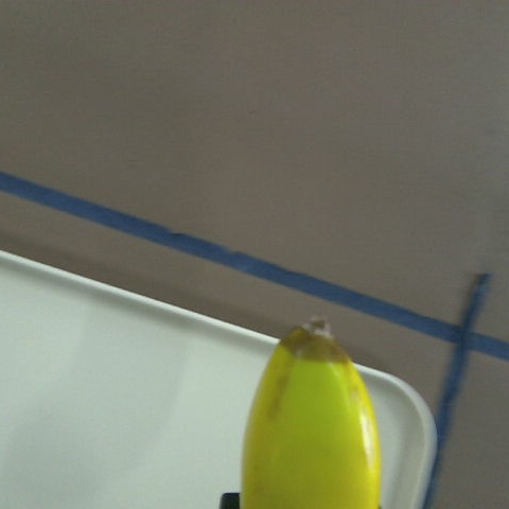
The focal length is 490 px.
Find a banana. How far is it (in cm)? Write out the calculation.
Position in the image: (312, 442)
Edge pixels: (249, 414), (373, 414)
Size in the image = 373 - 249 = 124 px
Actual size: about 3.4 cm
Depth = focal length * actual size / size in the image = 490 * 3.4 / 124 = 13.4 cm
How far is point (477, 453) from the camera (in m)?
0.243
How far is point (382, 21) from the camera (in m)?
0.247
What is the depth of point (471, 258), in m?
0.246
